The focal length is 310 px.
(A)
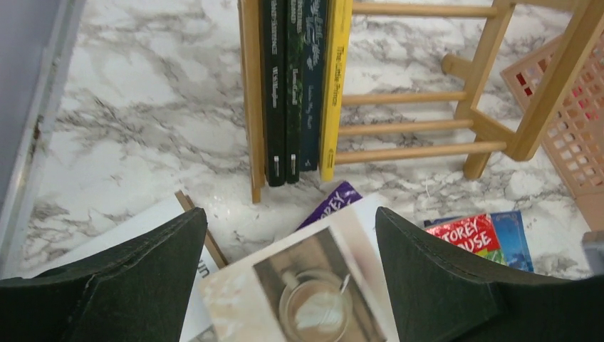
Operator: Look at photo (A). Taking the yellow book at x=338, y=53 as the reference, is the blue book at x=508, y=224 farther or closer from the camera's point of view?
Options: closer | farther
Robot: farther
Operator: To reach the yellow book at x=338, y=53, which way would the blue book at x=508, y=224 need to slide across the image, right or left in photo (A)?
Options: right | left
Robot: left
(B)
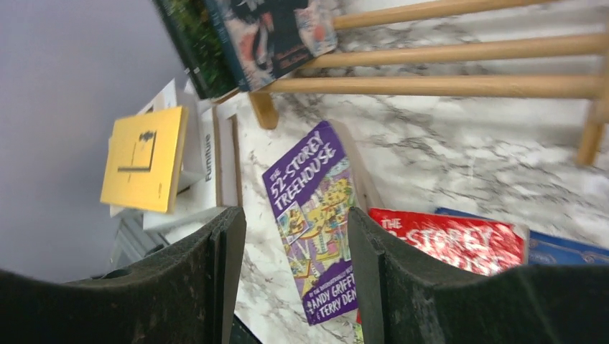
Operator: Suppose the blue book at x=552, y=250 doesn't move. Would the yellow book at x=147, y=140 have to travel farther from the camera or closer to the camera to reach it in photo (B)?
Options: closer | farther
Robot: closer
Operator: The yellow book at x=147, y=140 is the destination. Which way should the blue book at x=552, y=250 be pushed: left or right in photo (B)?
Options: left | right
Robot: left
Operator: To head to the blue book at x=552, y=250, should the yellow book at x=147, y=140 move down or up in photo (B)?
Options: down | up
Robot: down
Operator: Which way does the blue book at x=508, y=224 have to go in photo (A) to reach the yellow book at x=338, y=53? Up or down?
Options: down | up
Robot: up
